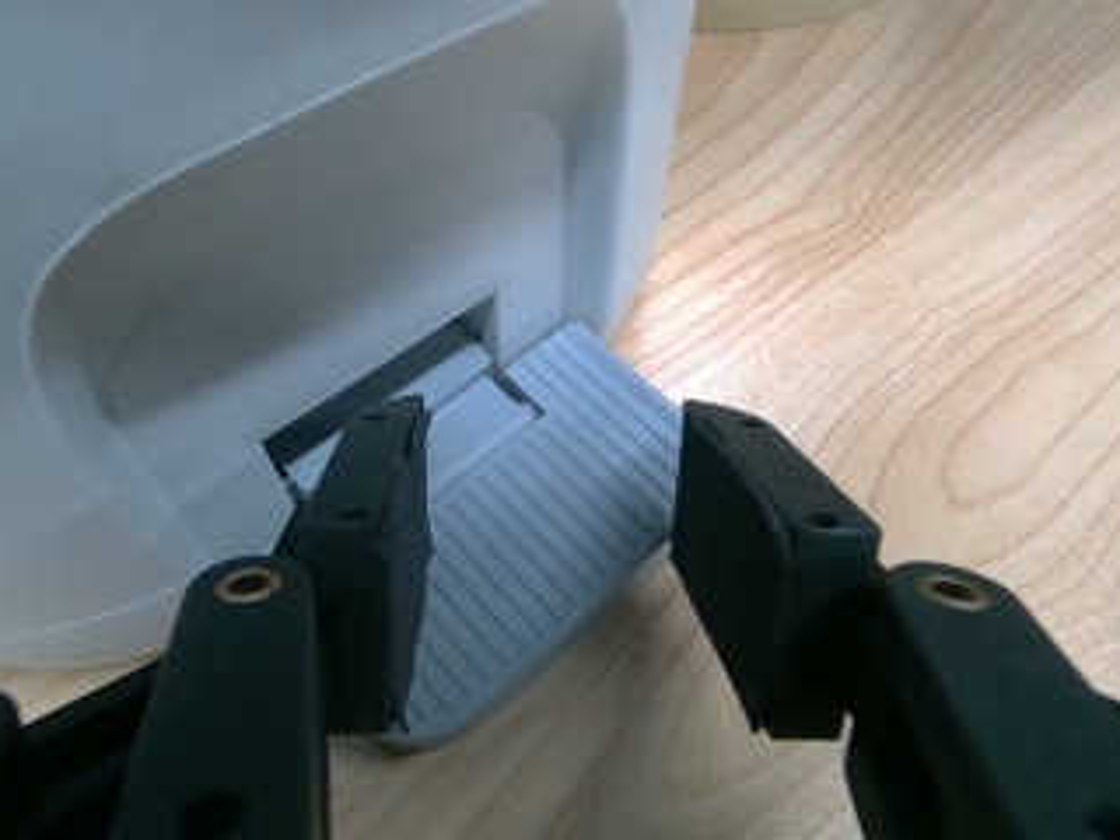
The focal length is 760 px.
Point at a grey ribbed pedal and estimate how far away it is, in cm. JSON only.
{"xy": [547, 516], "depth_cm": 9.9}
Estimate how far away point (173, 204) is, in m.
0.06
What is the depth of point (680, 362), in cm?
14.4
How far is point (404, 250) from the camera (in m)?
0.10
